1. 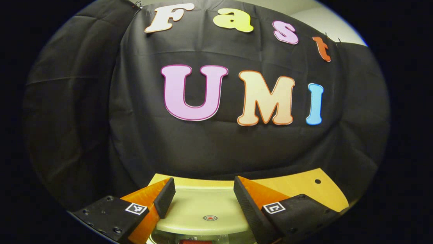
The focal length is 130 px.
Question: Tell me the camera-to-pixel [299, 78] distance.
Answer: 0.533 m

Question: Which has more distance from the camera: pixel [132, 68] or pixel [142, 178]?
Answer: Pixel [142, 178]

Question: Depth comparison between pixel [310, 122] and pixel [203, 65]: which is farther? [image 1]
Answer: Pixel [310, 122]

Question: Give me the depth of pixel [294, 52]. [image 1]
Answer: 0.494 m

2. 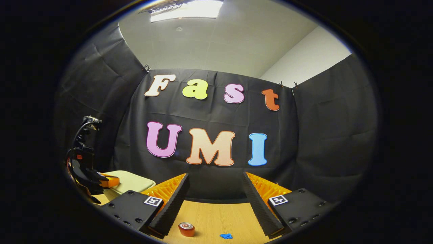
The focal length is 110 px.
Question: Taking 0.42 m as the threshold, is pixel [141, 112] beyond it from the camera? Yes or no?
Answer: Yes

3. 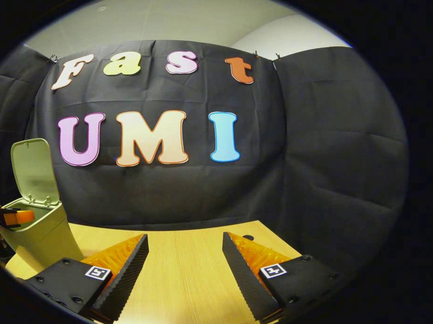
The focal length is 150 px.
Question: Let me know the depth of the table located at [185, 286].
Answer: 0.296 m

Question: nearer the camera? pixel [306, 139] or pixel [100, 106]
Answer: Pixel [100, 106]

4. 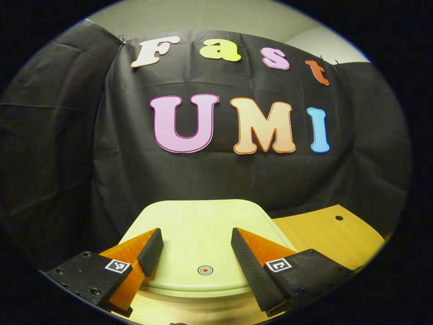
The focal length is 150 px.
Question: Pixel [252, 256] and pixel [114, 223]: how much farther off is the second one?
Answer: 0.494 m

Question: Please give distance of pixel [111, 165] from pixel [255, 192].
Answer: 0.732 m

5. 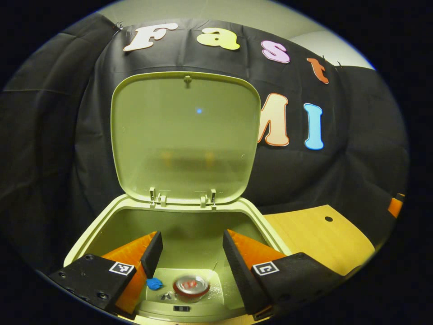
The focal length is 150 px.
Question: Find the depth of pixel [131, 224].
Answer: 0.170 m

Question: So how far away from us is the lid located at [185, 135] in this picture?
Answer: 0.157 m

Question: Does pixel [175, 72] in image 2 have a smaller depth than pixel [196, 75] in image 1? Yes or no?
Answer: No

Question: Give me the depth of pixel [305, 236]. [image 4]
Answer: 0.416 m

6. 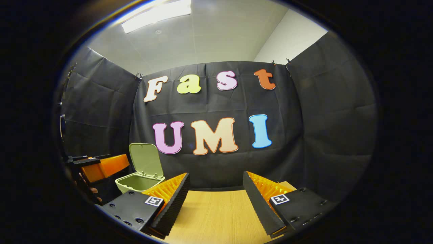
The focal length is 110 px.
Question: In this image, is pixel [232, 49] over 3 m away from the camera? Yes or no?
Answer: No

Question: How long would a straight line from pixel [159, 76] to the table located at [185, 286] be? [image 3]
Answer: 1.045 m

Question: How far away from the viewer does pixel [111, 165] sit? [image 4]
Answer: 0.568 m

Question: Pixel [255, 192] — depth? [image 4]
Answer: 0.664 m

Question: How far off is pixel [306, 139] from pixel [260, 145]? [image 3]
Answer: 0.333 m

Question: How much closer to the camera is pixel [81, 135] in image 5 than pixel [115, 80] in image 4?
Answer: 0.077 m

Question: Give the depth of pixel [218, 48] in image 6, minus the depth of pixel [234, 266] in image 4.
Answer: 1.714 m

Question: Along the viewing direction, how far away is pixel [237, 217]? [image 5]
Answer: 0.199 m

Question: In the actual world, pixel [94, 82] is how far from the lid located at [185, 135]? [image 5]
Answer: 0.708 m

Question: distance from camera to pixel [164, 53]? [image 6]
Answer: 1.745 m

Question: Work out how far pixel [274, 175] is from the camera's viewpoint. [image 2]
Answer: 0.812 m

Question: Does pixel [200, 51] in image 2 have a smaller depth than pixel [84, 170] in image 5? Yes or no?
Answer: No

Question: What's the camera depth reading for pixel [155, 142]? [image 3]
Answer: 0.695 m

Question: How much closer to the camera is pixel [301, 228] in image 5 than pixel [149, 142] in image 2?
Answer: 0.305 m

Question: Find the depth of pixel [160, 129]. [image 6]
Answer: 0.849 m

